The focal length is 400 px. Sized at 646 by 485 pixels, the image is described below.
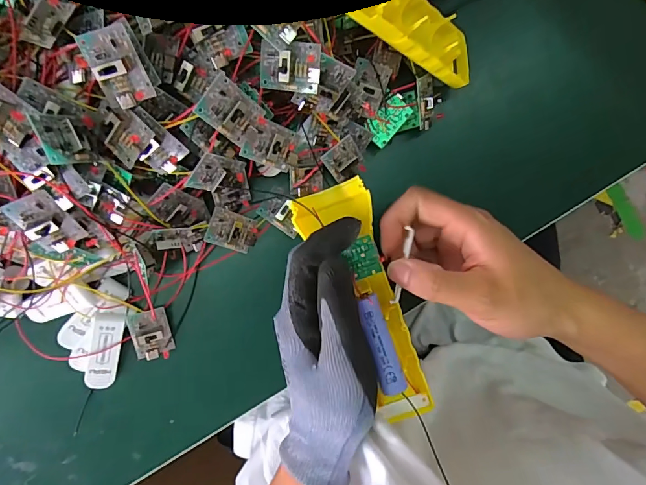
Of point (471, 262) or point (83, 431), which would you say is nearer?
point (471, 262)

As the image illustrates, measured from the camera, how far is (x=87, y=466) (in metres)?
0.31

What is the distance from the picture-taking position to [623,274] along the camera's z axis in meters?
1.11

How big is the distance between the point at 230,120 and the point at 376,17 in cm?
10.2

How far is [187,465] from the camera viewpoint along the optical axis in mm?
651

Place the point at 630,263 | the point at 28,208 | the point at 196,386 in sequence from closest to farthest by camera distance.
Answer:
1. the point at 28,208
2. the point at 196,386
3. the point at 630,263

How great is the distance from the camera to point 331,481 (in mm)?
247

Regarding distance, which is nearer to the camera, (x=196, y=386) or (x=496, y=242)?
(x=496, y=242)

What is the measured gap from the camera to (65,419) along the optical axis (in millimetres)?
302

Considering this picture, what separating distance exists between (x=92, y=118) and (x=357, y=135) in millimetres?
166

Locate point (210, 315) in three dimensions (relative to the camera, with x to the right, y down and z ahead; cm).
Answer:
(-8.6, 5.6, 31.2)

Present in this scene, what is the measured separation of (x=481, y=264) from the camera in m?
0.24

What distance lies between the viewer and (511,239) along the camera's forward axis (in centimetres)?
24.5

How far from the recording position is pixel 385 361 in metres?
0.26

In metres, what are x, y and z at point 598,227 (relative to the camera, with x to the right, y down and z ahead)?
(0.743, -0.040, 1.081)

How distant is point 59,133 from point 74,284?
0.11 m

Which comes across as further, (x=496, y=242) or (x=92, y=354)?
(x=92, y=354)

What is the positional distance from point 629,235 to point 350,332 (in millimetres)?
1205

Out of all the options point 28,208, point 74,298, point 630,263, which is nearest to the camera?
point 28,208

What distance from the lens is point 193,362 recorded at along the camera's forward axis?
12.34 inches

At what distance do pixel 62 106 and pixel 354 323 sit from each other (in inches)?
7.80

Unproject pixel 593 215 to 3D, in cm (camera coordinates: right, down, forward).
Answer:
(72.5, -7.2, 107.3)
